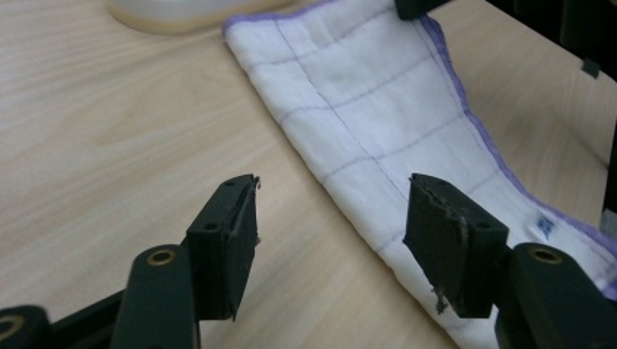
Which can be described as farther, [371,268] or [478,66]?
[478,66]

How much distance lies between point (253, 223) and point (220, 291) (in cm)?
2.9

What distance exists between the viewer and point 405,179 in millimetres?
190

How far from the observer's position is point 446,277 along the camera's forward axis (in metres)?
0.078

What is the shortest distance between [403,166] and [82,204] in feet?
0.556

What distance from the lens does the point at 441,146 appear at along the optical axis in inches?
8.50

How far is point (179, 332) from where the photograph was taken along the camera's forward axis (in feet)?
0.158

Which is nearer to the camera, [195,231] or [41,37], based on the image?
[195,231]

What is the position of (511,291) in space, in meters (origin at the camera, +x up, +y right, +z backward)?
(-0.025, 0.043, -0.066)

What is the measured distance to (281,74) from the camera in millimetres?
207

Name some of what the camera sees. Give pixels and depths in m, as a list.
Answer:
- cloth (379, 109): 0.212 m

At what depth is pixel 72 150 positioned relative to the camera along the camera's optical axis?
145 millimetres

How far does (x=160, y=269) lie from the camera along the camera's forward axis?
0.204 ft

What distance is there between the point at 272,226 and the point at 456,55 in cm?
27.7

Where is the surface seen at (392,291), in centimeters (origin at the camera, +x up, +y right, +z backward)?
(-5.6, 4.0, -14.8)

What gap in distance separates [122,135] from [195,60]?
75mm

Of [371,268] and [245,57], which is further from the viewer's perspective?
[245,57]

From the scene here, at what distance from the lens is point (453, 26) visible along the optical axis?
362 millimetres
